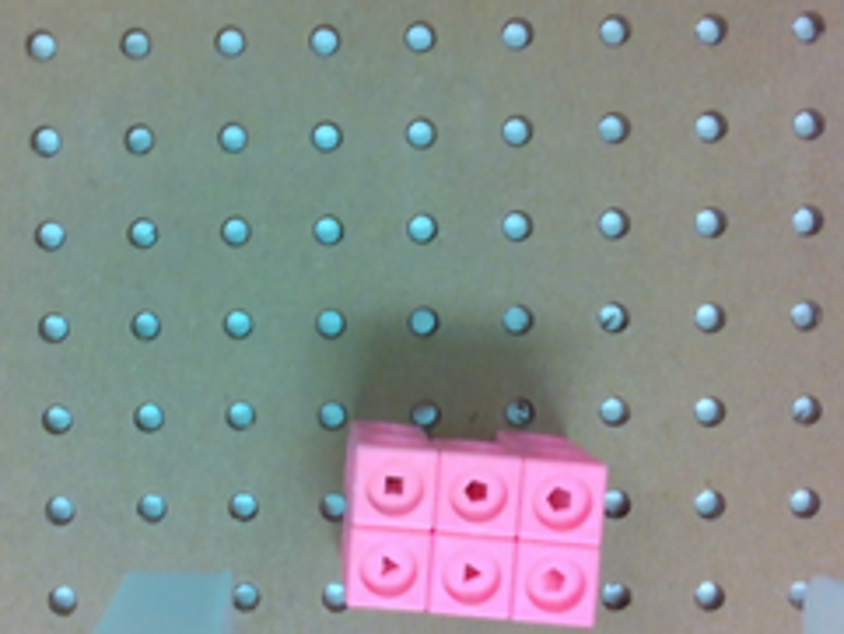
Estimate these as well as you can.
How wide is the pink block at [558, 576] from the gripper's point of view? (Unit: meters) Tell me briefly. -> The physical width of the pink block at [558, 576] comes out to 0.020m.
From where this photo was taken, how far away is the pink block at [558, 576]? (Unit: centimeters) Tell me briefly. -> From the lens, the pink block at [558, 576] is about 25.9cm away.
